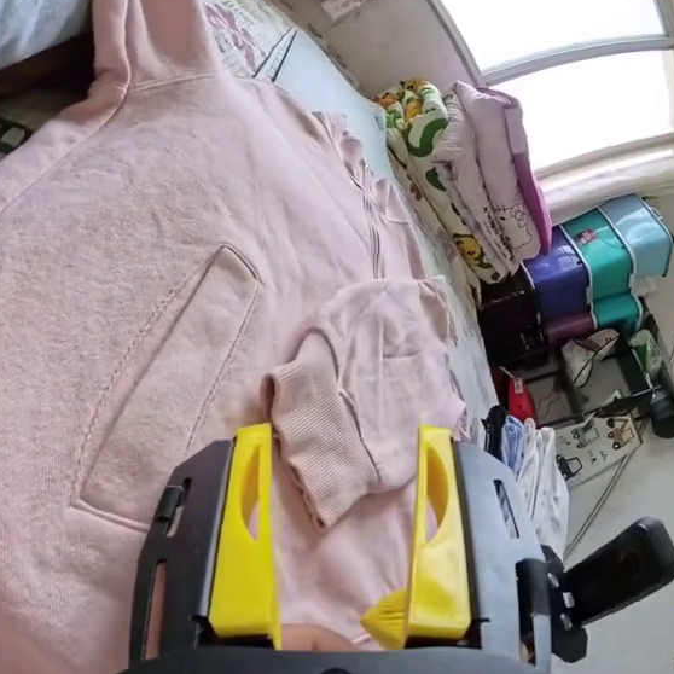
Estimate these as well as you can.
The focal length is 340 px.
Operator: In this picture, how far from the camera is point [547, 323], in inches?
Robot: Looks like 87 inches.
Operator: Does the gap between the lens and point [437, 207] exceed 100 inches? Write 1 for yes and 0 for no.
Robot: 0
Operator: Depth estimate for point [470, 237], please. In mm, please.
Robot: About 1588 millimeters from the camera.
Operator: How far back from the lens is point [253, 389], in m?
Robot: Close to 0.21 meters.
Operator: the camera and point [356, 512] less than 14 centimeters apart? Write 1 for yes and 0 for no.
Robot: 0
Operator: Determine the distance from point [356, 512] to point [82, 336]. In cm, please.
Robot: Straight line: 24 centimeters.
